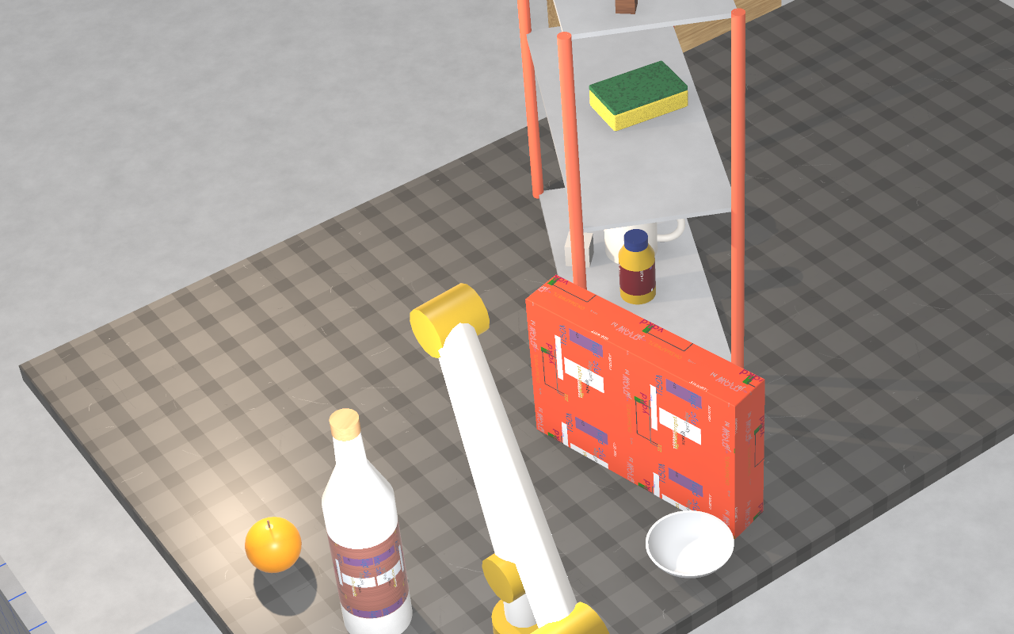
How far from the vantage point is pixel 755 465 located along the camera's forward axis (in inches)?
89.21

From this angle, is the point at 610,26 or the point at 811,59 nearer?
the point at 610,26

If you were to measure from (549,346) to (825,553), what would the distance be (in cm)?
130.6

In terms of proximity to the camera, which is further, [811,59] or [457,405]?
[811,59]

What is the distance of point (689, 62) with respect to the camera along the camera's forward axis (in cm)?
301.7

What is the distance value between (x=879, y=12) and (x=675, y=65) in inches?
25.72

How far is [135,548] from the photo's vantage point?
362.1cm

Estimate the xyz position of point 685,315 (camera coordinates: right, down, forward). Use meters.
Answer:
(0.225, -0.002, 2.586)

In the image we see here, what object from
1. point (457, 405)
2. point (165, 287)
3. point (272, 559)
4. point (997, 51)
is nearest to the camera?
point (457, 405)

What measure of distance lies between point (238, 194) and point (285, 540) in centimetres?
218.0

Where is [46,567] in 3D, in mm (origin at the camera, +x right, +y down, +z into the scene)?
(-808, 438, 3603)

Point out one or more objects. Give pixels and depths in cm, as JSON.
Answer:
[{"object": "sponge", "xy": [638, 95], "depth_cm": 245.2}, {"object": "bowl", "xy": [689, 544], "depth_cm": 229.9}]

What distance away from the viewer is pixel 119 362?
8.549 ft

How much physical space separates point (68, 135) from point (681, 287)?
233.0 centimetres

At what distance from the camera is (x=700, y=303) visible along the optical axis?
260.2 centimetres

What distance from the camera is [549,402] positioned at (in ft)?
7.900

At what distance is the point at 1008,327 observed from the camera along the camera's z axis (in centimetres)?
253.5

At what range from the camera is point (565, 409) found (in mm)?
2393
